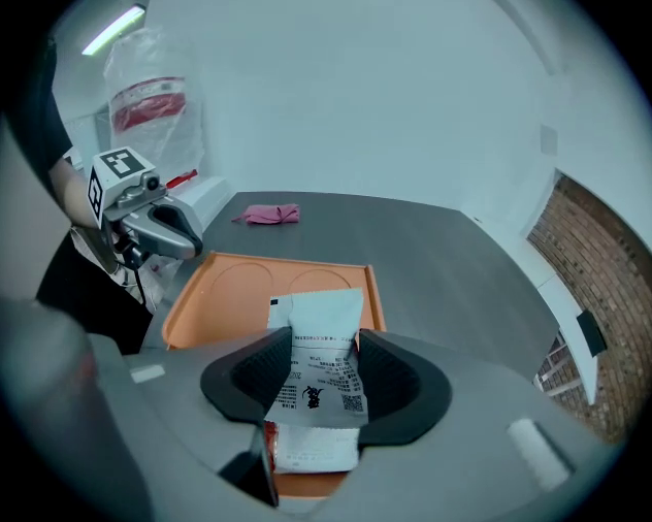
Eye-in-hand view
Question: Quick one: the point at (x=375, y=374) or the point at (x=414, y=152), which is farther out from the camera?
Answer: It would be the point at (x=414, y=152).

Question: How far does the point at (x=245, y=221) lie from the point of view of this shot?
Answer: It's about 17.2 in away.

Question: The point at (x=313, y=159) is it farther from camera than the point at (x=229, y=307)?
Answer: Yes

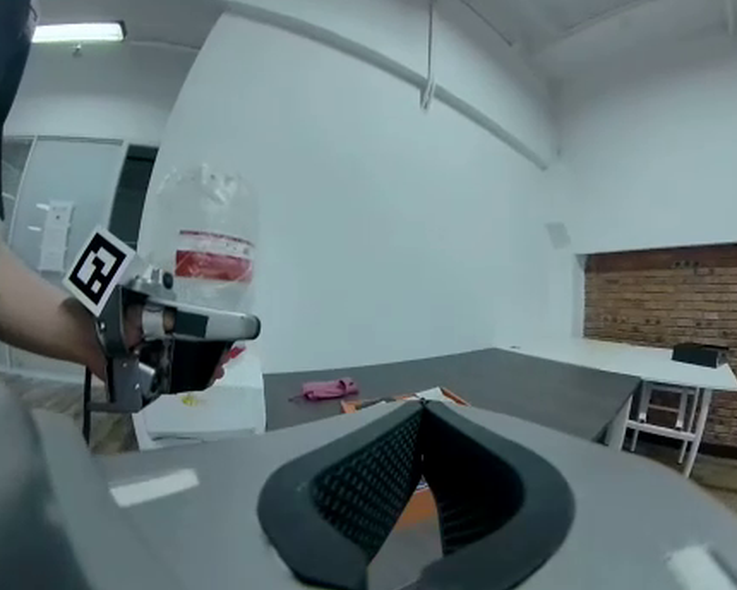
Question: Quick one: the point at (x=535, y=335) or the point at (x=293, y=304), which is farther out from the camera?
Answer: It would be the point at (x=535, y=335).

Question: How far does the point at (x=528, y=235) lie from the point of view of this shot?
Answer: It's about 55.5 in away.

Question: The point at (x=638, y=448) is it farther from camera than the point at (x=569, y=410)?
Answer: Yes

